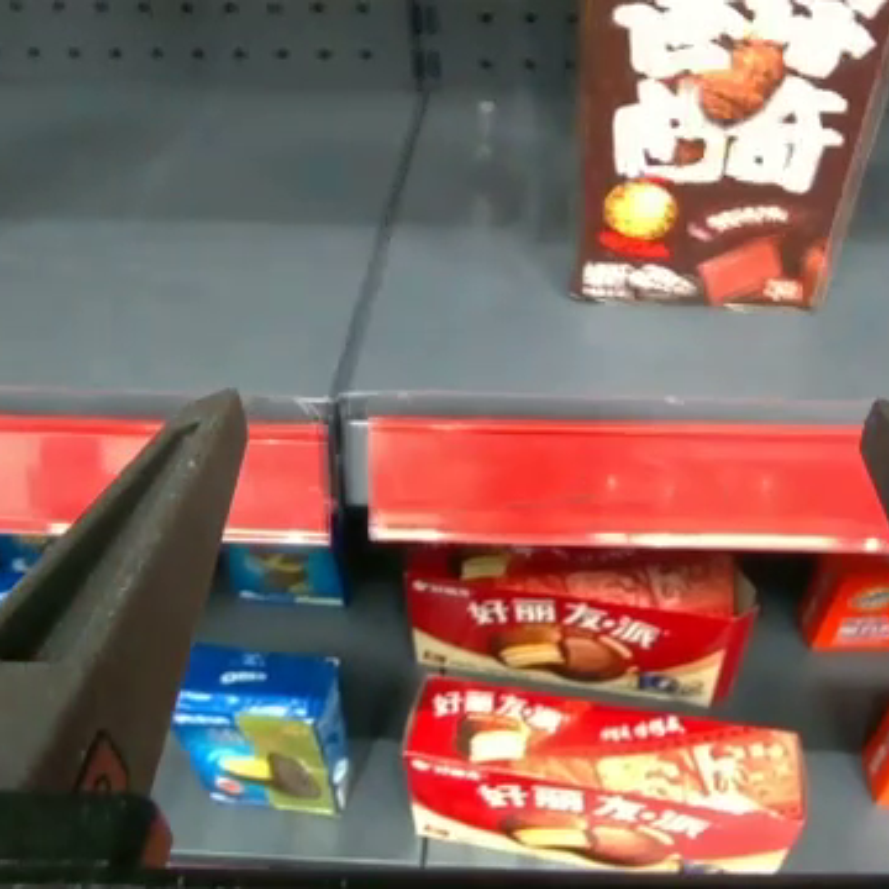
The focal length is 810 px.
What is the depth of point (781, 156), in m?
0.26
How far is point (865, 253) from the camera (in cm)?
33.4
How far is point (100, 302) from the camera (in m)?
0.31
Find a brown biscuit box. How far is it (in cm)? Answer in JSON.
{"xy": [734, 87], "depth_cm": 25.1}
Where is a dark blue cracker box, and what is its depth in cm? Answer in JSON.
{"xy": [255, 719], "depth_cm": 50.7}
